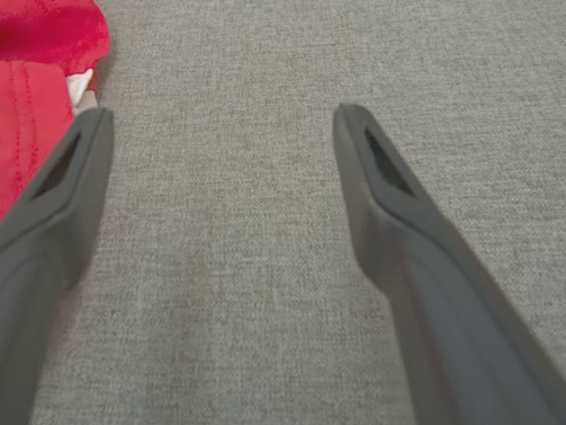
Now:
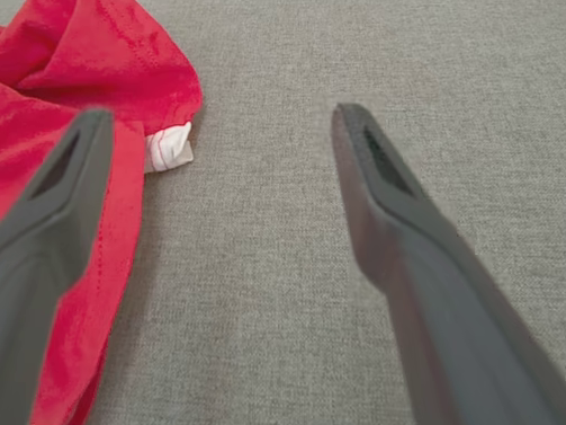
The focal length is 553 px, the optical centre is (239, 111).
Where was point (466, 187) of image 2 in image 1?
[398, 124]
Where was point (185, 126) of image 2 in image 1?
[86, 74]
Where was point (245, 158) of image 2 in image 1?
[157, 106]
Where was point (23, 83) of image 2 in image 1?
out of view
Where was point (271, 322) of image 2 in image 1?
[175, 289]
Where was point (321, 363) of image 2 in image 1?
[229, 333]
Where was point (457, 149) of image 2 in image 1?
[390, 83]
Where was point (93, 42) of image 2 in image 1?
out of view
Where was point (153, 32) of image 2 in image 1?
out of view
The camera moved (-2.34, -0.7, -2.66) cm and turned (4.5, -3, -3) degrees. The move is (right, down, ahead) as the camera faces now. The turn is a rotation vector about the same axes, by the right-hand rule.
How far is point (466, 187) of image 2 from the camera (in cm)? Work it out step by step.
Match in image 1: (398, 124)
Lens distortion: small
With the camera's turn undone = (398, 124) rotated by (-4.5, 3, 3) degrees = (429, 177)
Parallax in x = 429 - 466 = -37 px
Pixels from centre = 429 - 239 = 190 px
Depth = (focal length × move right - pixels from centre × move ahead) / parallax = (553 × (-2.34) - 190 × (-2.66)) / (-37) = (-1294.02 - (-505.4)) / (-37) = -788.62 / (-37) = 21.3 cm
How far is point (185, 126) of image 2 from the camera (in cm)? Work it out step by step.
Match in image 1: (86, 74)
Lens distortion: small
With the camera's turn undone = (86, 74) rotated by (-4.5, 3, 3) degrees = (118, 111)
Parallax in x = 118 - 185 = -67 px
Pixels from centre = 118 - 239 = -121 px
Depth = (focal length × move right - pixels from centre × move ahead) / parallax = (553 × (-2.34) - (-121) × (-2.66)) / (-67) = (-1294.02 - 321.86) / (-67) = -1615.88 / (-67) = 24.1 cm
